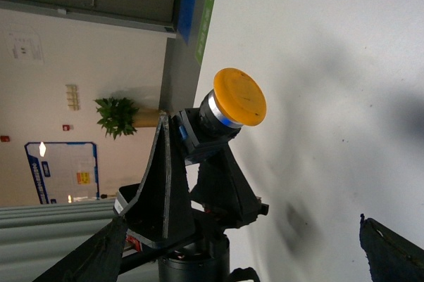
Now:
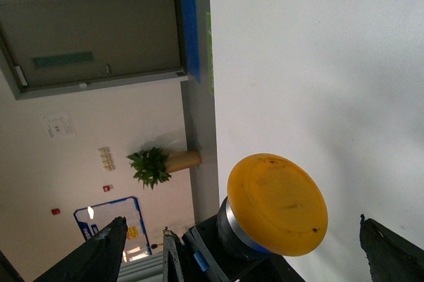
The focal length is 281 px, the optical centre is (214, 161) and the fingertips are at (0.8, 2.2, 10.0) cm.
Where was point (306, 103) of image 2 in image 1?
[275, 67]
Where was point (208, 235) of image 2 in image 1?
[191, 117]
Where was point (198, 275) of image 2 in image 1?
[179, 141]
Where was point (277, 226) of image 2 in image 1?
[237, 103]
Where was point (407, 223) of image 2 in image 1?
[317, 155]
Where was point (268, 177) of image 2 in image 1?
[238, 81]
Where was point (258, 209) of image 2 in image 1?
[229, 92]
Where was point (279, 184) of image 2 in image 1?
[243, 86]
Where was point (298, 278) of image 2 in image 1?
[239, 170]
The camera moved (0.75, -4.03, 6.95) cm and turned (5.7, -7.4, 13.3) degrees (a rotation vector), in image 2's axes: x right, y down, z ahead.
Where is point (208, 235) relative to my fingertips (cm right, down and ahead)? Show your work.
In image 1: (191, 117)
Lens distortion: small
Corrected for the turn = (191, 117) rotated by (-5.7, 7.4, -13.3) degrees = (221, 147)
Parallax in y = 147 - 235 = -88 px
Pixels from centre = 147 - 161 = -14 px
Depth = (focal length * move down - pixels from centre * move ahead) / parallax = (281 * (-4.03) - (-14) * 6.95) / (-88) = (-1132.43 - (-97.3)) / (-88) = -1035.13 / (-88) = 11.8 cm
Right of the camera = (x - centre x) * depth / focal length = (208 - 214) * 11.8 / 281 = -0.3 cm
Down from the camera = (y - centre y) * depth / focal length = (235 - 161) * 11.8 / 281 = 3.1 cm
Offset = (right, down, depth) - fingertips = (-0.3, 3.1, 11.8) - (0.8, 2.2, 10.0) = (-1.1, 0.9, 1.8) cm
If I closed now, would that point be between the fingertips? maybe
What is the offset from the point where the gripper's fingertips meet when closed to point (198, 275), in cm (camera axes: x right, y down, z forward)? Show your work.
In image 1: (179, 141)
Lens distortion: small
Corrected for the turn = (179, 141) rotated by (-5.7, 7.4, -13.3) degrees = (215, 173)
Parallax in y = 173 - 275 = -102 px
Pixels from centre = 173 - 161 = 12 px
Depth = (focal length * move down - pixels from centre * move ahead) / parallax = (281 * (-4.03) - 12 * 6.95) / (-102) = (-1132.43 - 83.4) / (-102) = -1215.83 / (-102) = 11.9 cm
Right of the camera = (x - centre x) * depth / focal length = (198 - 214) * 11.9 / 281 = -0.7 cm
Down from the camera = (y - centre y) * depth / focal length = (275 - 161) * 11.9 / 281 = 4.8 cm
Offset = (right, down, depth) - fingertips = (-0.7, 4.8, 11.9) - (0.8, 2.2, 10.0) = (-1.5, 2.6, 1.9) cm
If I closed now, would that point be between the fingertips? no
